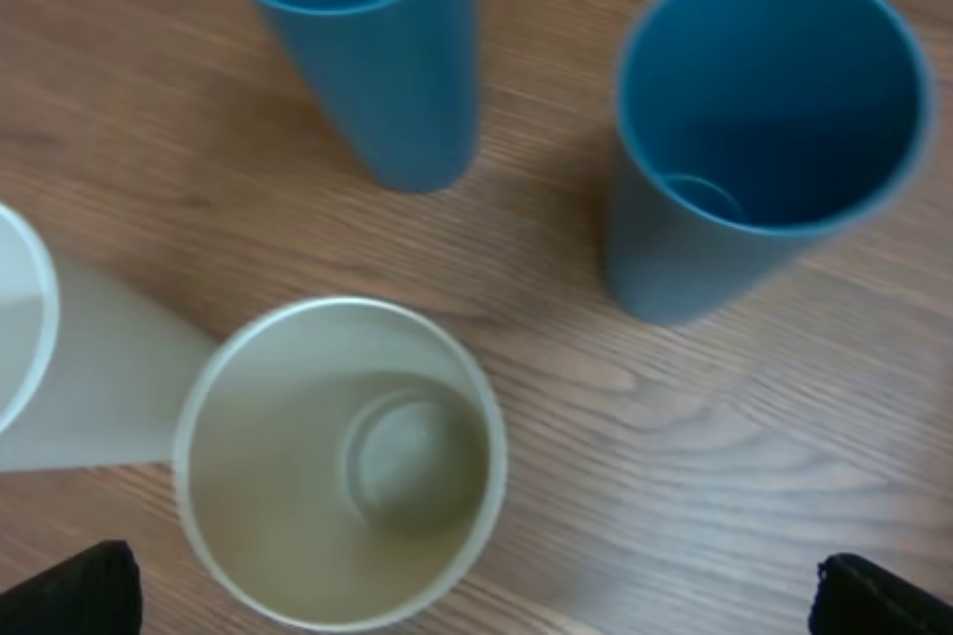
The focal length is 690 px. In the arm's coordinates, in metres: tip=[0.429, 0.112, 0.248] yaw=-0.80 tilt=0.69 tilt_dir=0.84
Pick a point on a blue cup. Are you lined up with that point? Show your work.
Blue cup: pixel (774, 79)
Going straight down, the gripper lands at: (500, 537)
Gap right in the picture: about 0.101 m
Gap up in the picture: about 0.163 m
Picture right, in the arm's axes = (cos(yaw), sin(yaw)) = (cos(-0.80), sin(-0.80)) = (0.697, -0.717)
Picture up, in the arm's axes = (-sin(yaw), cos(yaw)) = (0.717, 0.697)
Move = gap right * picture right + gap up * picture up = 0.101 * (0.697, -0.717) + 0.163 * (0.717, 0.697) = (0.187, 0.041) m
New position = tip + move = (0.429, 0.112) + (0.187, 0.041) = (0.616, 0.153) m
Distance to move = sqrt(0.187^2 + 0.041^2) = 0.191 m
Lined up (within 0.02 m)? 0.191 >= 0.02, so no
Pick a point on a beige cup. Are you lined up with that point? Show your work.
Beige cup: pixel (392, 449)
Going straight down, the gripper lands at: (500, 537)
Gap right in the picture: about -0.061 m
Gap up in the picture: about 0.033 m
Picture right, in the arm's axes = (cos(yaw), sin(yaw)) = (cos(-0.80), sin(-0.80)) = (0.697, -0.717)
Picture up, in the arm's axes = (-sin(yaw), cos(yaw)) = (0.717, 0.697)
Move = gap right * picture right + gap up * picture up = -0.061 * (0.697, -0.717) + 0.033 * (0.717, 0.697) = (-0.019, 0.067) m
New position = tip + move = (0.429, 0.112) + (-0.019, 0.067) = (0.410, 0.179) m
Distance to move = sqrt((-0.019)^2 + 0.067^2) = 0.070 m
Lined up (within 0.02 m)? 0.070 >= 0.02, so no
